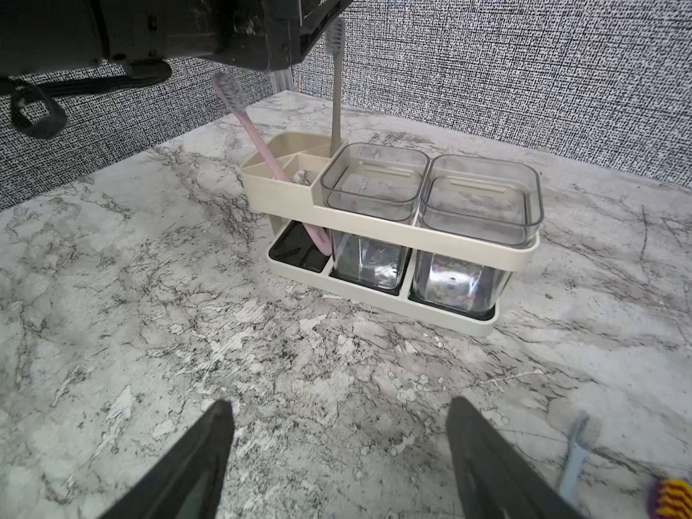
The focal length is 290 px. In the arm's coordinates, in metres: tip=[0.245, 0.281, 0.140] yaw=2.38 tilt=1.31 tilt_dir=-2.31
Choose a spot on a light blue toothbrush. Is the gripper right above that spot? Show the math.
Light blue toothbrush: at (576, 454)
Spot straight below the gripper: (355, 505)
Gap right in the image ≈ 0.143 m
Gap up in the image ≈ 0.023 m
Image right, in the arm's axes = (cos(yaw), sin(yaw)) = (cos(2.38), sin(2.38)) = (-0.724, 0.690)
Image up, in the arm's axes = (-sin(yaw), cos(yaw)) = (-0.690, -0.724)
Move = gap right × image right + gap up × image up = 0.143 × (-0.724, 0.690) + 0.023 × (-0.690, -0.724) = (-0.119, 0.082) m
Goal = tip + move = (0.245, 0.281) + (-0.119, 0.082) = (0.126, 0.363) m
Length of the move = √((-0.119)² + 0.082²) = 0.145 m
Lined up (within 0.02 m)? 0.145 ≥ 0.02, so no
